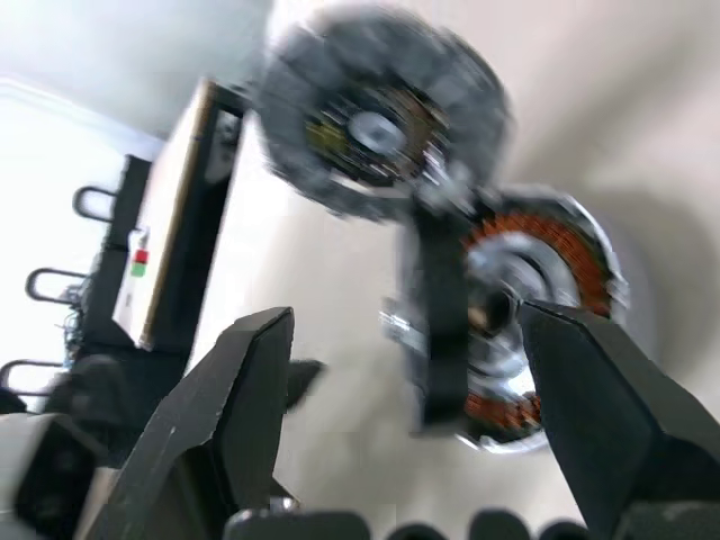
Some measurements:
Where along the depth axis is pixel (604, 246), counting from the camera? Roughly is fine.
0.13 metres
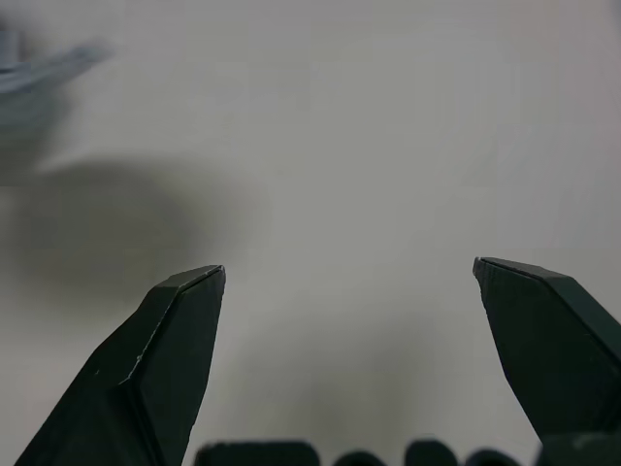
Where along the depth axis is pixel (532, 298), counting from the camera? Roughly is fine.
0.08 metres
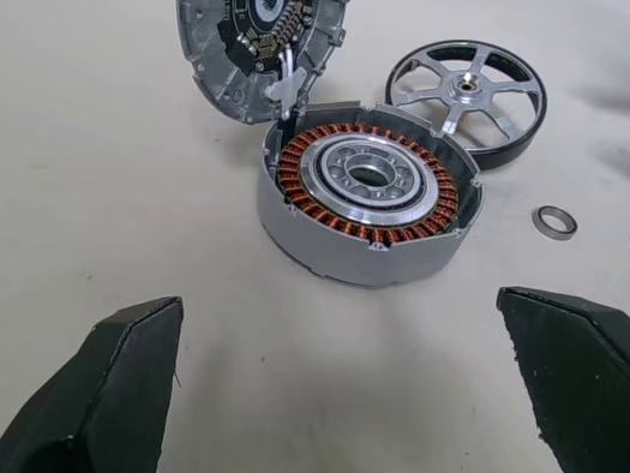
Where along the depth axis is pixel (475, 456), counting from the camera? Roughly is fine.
0.14 metres
